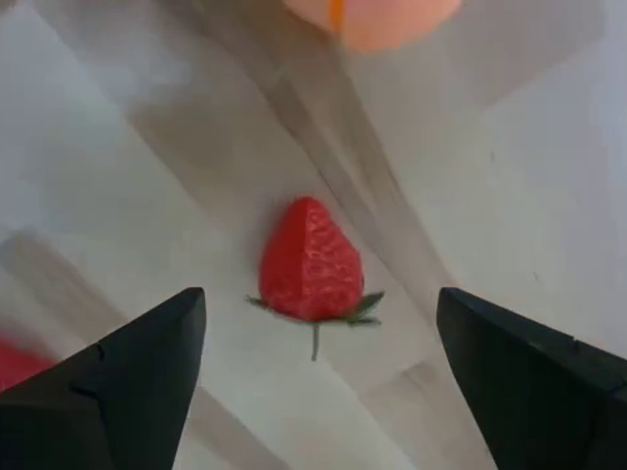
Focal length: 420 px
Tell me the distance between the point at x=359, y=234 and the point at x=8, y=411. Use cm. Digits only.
11.6
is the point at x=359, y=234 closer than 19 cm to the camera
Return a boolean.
true
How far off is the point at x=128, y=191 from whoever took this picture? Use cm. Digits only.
12.6
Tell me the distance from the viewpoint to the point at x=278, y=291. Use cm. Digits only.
13.3
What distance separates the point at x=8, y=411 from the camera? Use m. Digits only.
0.039
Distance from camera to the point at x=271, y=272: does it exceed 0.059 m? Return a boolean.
true
